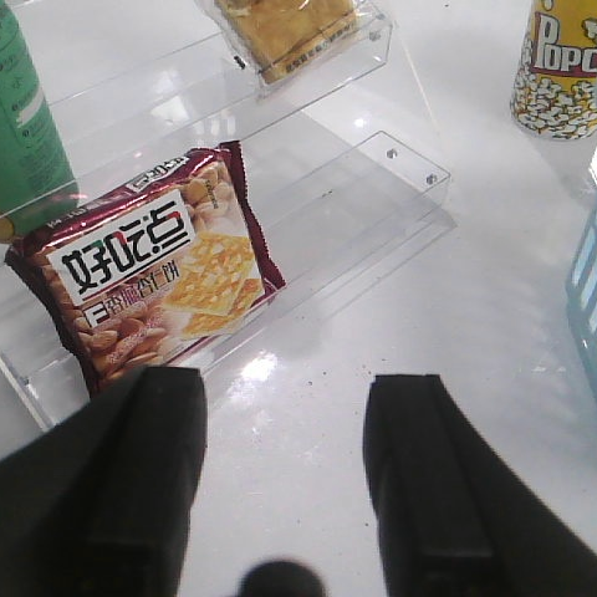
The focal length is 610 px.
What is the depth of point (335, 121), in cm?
59.4
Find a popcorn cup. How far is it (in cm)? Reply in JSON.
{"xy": [570, 36], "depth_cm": 49.1}
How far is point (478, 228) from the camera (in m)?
0.50
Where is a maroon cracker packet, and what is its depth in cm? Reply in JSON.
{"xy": [156, 270], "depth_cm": 35.5}
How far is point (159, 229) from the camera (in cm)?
34.9
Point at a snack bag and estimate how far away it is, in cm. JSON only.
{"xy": [285, 34], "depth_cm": 41.3}
